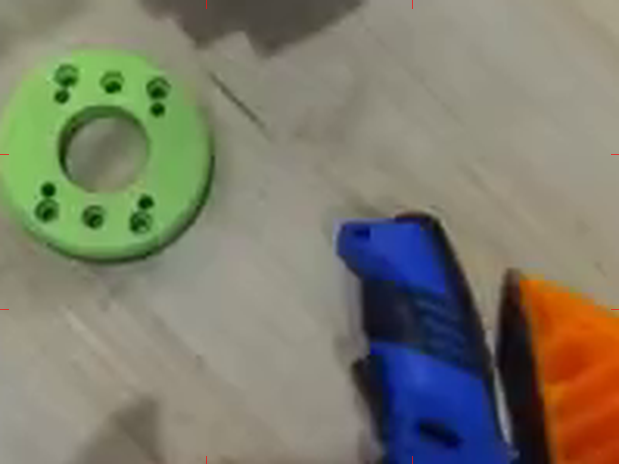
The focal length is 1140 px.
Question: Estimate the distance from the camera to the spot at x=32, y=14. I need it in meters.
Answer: The camera is 0.489 m from the spot at x=32, y=14.

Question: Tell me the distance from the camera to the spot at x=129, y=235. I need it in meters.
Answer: Somewhere near 0.458 m.

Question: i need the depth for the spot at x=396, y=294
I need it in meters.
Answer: That's 0.453 m.

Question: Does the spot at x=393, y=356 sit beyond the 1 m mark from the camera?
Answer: no

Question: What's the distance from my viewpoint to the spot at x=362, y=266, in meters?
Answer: Maybe 0.459 m.

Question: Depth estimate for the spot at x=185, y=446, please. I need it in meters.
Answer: Estimated at 0.468 m.

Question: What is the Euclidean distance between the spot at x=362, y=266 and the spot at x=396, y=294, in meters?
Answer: 0.018 m or so.

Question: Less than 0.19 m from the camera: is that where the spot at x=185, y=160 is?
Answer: no

